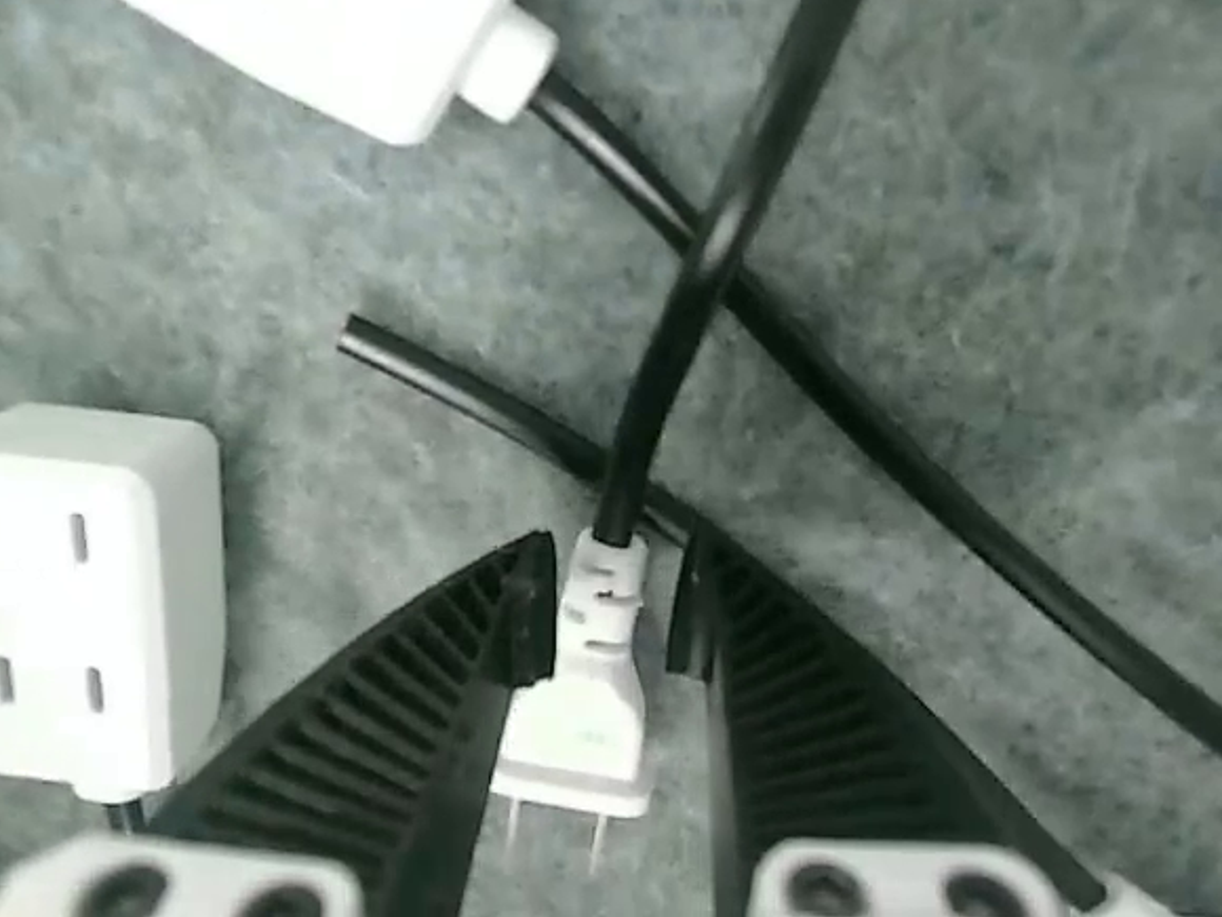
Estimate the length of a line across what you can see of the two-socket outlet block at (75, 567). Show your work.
Real span: about 5.2 cm
Edges: (69, 408), (84, 797)
Apparent span = sqrt((84 - 69)^2 + (797 - 408)^2) = 389 px
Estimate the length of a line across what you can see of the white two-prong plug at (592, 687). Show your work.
Real span: about 3.8 cm
Edges: (567, 808), (623, 546)
Apparent span = sqrt((623 - 567)^2 + (808 - 546)^2) = 268 px
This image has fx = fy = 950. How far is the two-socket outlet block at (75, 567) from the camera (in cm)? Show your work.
Depth = focal length * real span / apparent span = 950 * 5.2 / 389 = 12.7 cm
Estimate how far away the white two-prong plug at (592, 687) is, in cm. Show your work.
Depth = focal length * real span / apparent span = 950 * 3.8 / 268 = 13.5 cm
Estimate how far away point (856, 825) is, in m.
0.082
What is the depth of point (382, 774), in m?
0.087
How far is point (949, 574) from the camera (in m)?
0.131
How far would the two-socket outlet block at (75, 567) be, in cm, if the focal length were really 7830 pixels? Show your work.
Depth = focal length * real span / apparent span = 7830 * 5.2 / 389 = 104.7 cm
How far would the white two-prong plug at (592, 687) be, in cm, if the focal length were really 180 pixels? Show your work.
Depth = focal length * real span / apparent span = 180 * 3.8 / 268 = 2.6 cm
